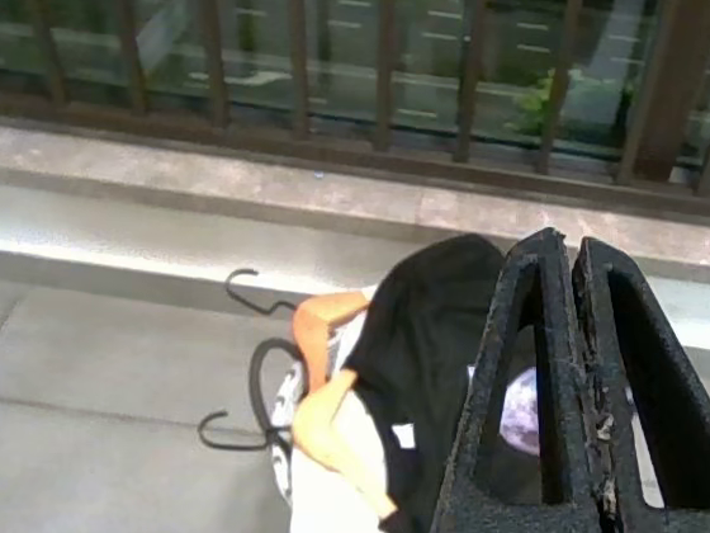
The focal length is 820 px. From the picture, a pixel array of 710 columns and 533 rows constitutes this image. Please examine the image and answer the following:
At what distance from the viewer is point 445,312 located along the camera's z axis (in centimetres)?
100.4

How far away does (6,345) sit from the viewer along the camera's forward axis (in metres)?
1.479

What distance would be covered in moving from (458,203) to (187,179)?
1.392ft

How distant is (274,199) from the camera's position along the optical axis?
51.99 inches

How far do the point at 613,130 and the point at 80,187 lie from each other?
83.3 cm

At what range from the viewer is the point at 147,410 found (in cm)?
138.0

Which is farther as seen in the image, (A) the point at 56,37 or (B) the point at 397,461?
(A) the point at 56,37

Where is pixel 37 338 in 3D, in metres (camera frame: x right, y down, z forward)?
(-0.517, 0.120, 1.490)

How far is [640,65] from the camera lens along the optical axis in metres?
1.155

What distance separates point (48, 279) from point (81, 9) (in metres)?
0.495

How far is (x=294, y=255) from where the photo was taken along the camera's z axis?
141.6 cm

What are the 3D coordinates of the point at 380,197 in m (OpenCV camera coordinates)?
(0.048, -0.111, 1.320)

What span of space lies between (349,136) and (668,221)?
53.1 centimetres

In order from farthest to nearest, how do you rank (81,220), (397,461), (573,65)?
(81,220), (573,65), (397,461)

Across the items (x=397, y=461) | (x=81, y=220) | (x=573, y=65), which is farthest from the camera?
(x=81, y=220)

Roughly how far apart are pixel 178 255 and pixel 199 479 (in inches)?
15.34

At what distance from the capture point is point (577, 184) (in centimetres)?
126.8

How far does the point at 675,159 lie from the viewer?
124.7cm

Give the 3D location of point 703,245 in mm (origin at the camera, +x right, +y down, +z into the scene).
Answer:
(549, -35, 1230)

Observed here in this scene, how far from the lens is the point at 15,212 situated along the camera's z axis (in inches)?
58.28

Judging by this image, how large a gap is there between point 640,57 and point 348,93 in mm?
447

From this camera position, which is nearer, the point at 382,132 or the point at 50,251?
the point at 382,132
